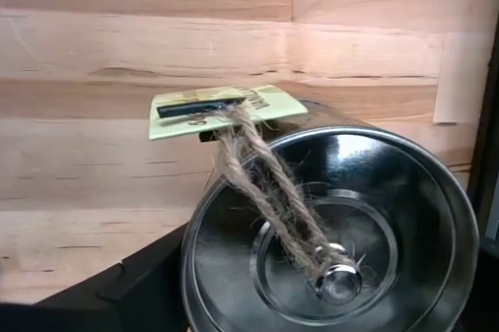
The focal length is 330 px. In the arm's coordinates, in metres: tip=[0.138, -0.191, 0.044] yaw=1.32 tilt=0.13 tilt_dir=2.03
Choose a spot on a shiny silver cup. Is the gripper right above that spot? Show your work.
Shiny silver cup: pixel (417, 251)
Where the gripper would land: (318, 231)
Offset right in the image ≈ 0.022 m
Offset up in the image ≈ 0.004 m
Image right, in the arm's axes = (cos(yaw), sin(yaw)) = (cos(1.32), sin(1.32)) = (0.248, 0.969)
Image up, in the arm's axes = (-sin(yaw), cos(yaw)) = (-0.969, 0.248)
Move = offset right * image right + offset up * image up = 0.022 * (0.248, 0.969) + 0.004 * (-0.969, 0.248) = (0.002, 0.022) m
New position = tip + move = (0.138, -0.191) + (0.002, 0.022) = (0.140, -0.169) m
Length of the move = sqrt(0.002^2 + 0.022^2) = 0.022 m
Lined up (within 0.02 m)? 0.022 >= 0.02, so no
